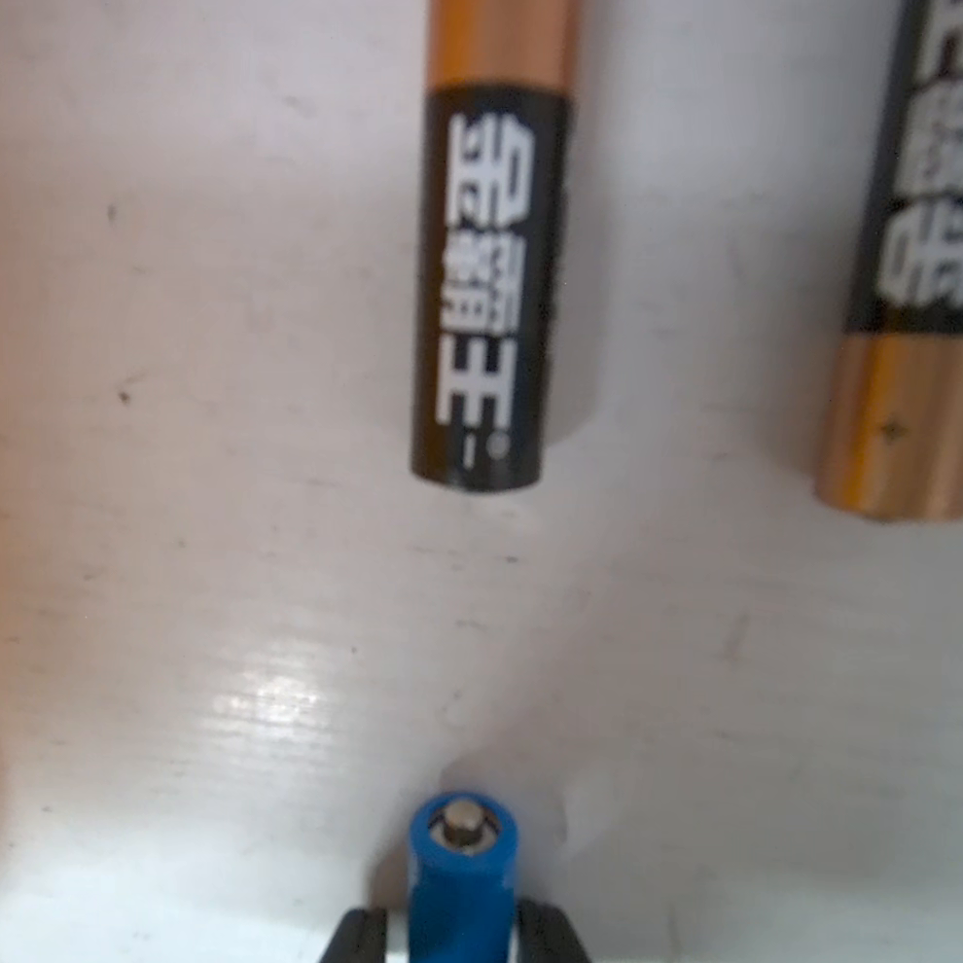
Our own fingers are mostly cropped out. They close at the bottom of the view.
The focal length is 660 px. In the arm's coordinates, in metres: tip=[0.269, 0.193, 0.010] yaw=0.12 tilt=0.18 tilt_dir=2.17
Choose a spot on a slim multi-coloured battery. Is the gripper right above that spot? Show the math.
Slim multi-coloured battery: at (498, 105)
Spot straight below the gripper: (445, 943)
Gap right in the image ≈ 0.004 m
Gap up in the image ≈ 0.094 m
Image right, in the arm's axes = (cos(yaw), sin(yaw)) = (cos(0.12), sin(0.12)) = (0.993, 0.120)
Image up, in the arm's axes = (-sin(yaw), cos(yaw)) = (-0.120, 0.993)
Move = gap right × image right + gap up × image up = 0.004 × (0.993, 0.120) + 0.094 × (-0.120, 0.993) = (-0.007, 0.094) m
Target = tip + move = (0.269, 0.193) + (-0.007, 0.094) = (0.262, 0.287) m
Distance to move = √((-0.007)² + 0.094²) = 0.094 m
Lined up (within 0.02 m)? 0.094 ≥ 0.02, so no
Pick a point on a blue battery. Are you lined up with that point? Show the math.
Blue battery: at (466, 835)
Spot straight below the gripper: (445, 943)
Gap right in the image ≈ 0.003 m
Gap up in the image ≈ 0.024 m
Image right, in the arm's axes = (cos(yaw), sin(yaw)) = (cos(0.12), sin(0.12)) = (0.993, 0.120)
Image up, in the arm's axes = (-sin(yaw), cos(yaw)) = (-0.120, 0.993)
Move = gap right × image right + gap up × image up = 0.003 × (0.993, 0.120) + 0.024 × (-0.120, 0.993) = (0.000, 0.024) m
Target = tip + move = (0.269, 0.193) + (0.000, 0.024) = (0.269, 0.217) m
Distance to move = √(0.000² + 0.024²) = 0.024 m
Lined up (within 0.02 m)? 0.024 ≥ 0.02, so no
